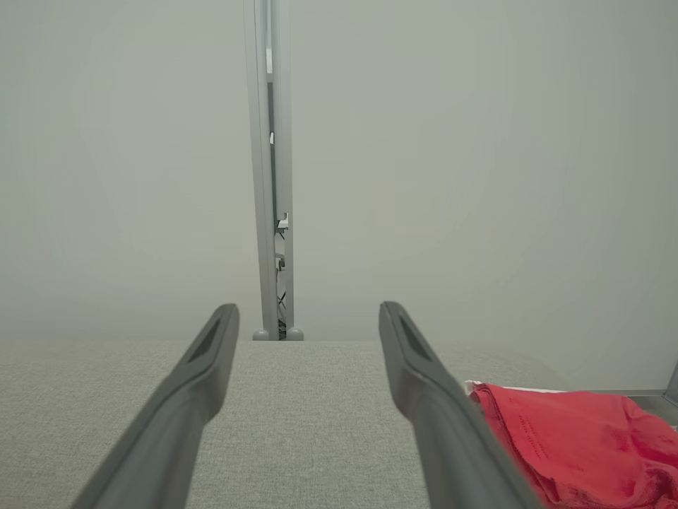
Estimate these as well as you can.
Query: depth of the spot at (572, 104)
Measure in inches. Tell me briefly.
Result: Somewhere near 27 in.
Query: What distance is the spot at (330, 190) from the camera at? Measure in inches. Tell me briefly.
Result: 28 in from the camera.
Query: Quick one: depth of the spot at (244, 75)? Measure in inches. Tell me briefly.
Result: About 25 in from the camera.
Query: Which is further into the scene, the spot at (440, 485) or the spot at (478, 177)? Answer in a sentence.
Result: The spot at (478, 177) is more distant.
